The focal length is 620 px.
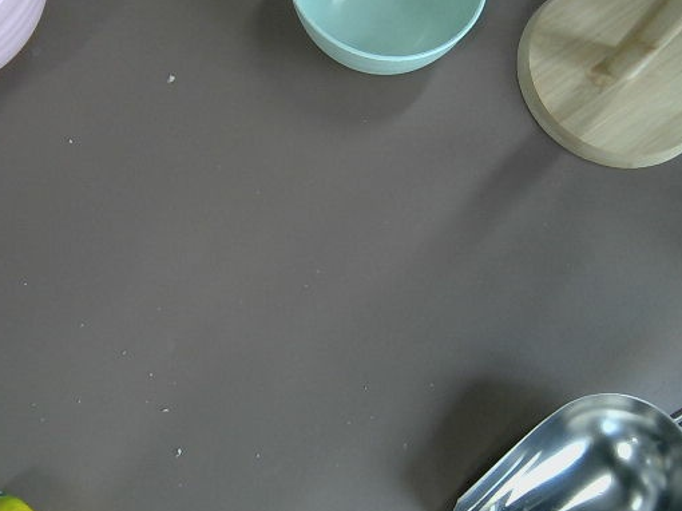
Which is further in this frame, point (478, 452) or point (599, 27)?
point (599, 27)

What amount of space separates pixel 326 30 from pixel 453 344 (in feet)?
0.780

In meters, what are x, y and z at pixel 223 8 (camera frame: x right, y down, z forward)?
(-0.086, -0.181, 0.457)

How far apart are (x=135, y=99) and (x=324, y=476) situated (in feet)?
0.938

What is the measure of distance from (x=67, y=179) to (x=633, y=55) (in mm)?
394

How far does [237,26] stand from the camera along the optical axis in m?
0.455

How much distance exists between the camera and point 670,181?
1.486 ft

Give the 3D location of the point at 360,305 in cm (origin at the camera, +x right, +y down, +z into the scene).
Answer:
(1.3, 3.3, 41.1)

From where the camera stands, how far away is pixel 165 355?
0.393 metres

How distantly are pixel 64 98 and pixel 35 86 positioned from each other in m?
0.023

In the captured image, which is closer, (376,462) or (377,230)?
(376,462)

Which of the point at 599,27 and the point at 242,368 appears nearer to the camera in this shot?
the point at 242,368

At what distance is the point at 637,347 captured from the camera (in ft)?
1.378

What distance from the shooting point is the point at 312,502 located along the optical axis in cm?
37.8

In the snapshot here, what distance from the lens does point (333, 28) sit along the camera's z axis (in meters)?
0.448

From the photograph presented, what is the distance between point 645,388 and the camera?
1.358 ft

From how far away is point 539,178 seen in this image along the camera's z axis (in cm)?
44.4
